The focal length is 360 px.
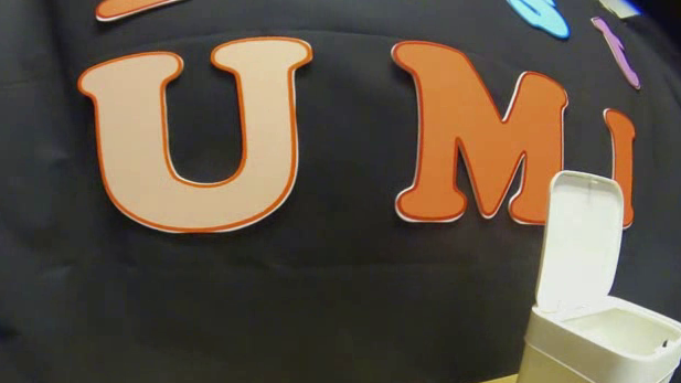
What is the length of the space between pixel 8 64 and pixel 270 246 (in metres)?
0.524

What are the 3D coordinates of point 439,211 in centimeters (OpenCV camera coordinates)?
(15.1, 2.6, 52.2)

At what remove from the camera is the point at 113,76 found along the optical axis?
396mm

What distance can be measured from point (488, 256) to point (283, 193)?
36.0 cm

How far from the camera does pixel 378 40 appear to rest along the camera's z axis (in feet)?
1.576

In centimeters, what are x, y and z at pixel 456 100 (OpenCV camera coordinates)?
(18.2, -16.1, 50.5)

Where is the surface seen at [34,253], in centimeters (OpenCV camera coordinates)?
(-42.5, 7.4, 35.4)

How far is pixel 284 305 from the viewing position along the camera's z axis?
489 mm

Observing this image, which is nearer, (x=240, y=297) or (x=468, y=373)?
(x=240, y=297)

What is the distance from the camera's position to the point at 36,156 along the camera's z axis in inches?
14.56

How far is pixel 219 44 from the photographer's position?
0.430 m

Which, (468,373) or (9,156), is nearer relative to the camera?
(9,156)

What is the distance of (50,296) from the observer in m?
0.366

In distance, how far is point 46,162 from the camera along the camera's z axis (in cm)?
38.1

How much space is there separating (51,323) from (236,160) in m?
0.400

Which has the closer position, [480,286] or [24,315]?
[24,315]

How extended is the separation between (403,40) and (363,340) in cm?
53.4

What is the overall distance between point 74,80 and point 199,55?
0.621 ft

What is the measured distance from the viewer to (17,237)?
0.334 meters

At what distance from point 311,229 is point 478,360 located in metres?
0.467

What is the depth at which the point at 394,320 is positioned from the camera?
1.765ft
